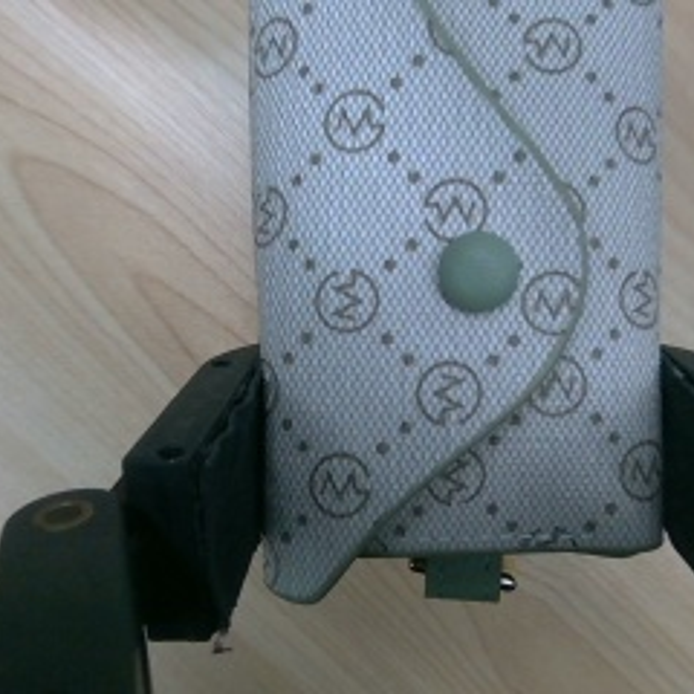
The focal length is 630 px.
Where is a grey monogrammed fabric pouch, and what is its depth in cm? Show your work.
Location: (455, 117)
Edges: (261, 300), (657, 300)
Apparent size = 657 − 261 = 396 px
Physical size ≈ 5.2 cm
Distance = focal length × physical size ÷ apparent size = 630 × 5.2 ÷ 396 = 8.3 cm
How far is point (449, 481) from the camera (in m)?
0.080
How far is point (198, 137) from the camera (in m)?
0.152
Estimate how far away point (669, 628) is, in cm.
16.8
